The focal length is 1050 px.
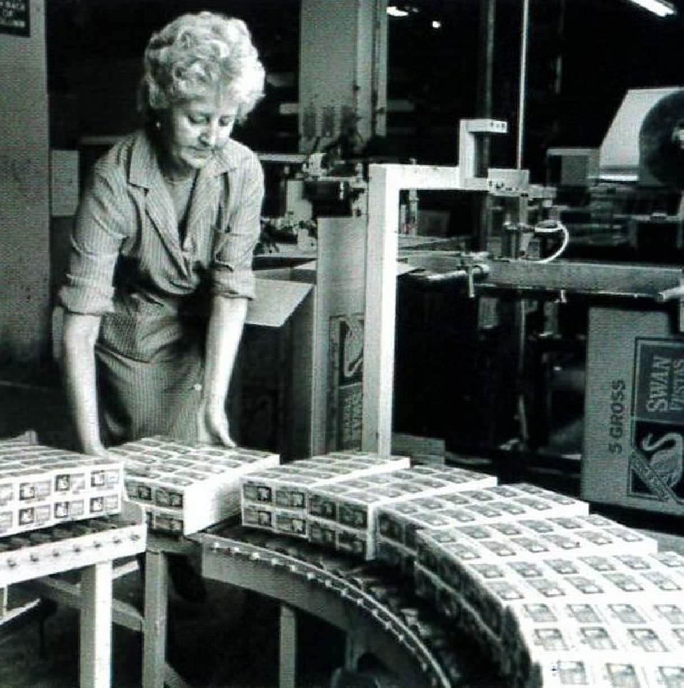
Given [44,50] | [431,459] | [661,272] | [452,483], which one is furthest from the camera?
[44,50]

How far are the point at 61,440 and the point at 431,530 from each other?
376 cm

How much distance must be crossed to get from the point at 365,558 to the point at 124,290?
41.7 inches

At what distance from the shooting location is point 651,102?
5.33 meters

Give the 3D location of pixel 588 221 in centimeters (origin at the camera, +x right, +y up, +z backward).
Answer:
(100, 50, -427)

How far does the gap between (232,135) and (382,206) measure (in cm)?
829

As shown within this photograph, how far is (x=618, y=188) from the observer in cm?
418

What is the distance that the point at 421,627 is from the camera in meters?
1.77

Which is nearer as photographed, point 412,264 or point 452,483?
point 452,483

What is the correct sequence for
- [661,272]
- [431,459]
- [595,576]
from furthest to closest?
1. [431,459]
2. [661,272]
3. [595,576]

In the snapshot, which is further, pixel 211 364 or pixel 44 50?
pixel 44 50

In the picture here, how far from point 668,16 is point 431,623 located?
8.71m

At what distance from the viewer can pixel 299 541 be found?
2.14 m

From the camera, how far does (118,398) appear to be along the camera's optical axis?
278 centimetres

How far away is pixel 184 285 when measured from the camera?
2.67 metres

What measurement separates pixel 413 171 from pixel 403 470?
0.77 metres

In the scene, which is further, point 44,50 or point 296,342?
point 44,50

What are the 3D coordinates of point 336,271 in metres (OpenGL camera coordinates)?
(-0.02, 0.22, -3.16)

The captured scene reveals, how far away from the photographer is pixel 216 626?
10.4ft

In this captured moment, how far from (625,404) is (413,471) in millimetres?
1678

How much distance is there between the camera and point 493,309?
521 centimetres

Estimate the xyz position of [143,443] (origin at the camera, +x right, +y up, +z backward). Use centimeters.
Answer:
(-47, -23, -248)

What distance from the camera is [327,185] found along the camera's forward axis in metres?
4.86
